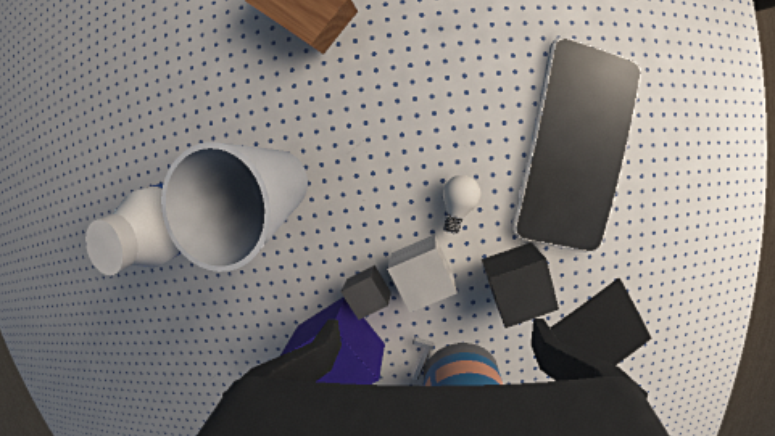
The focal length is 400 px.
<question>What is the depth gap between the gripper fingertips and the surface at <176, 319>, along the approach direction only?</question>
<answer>4.7 inches</answer>
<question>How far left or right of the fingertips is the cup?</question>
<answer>left: 5.4 inches</answer>
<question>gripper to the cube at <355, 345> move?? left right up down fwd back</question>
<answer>left: 2.2 inches, down: 2.4 inches, forward: 3.3 inches</answer>
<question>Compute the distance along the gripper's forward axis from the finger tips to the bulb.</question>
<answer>4.3 inches</answer>
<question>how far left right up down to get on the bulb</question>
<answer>right: 0.6 inches, up: 1.3 inches</answer>
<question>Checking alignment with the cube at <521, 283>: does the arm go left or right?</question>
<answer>right</answer>
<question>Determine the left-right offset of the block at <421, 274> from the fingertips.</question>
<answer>left: 0.4 inches</answer>
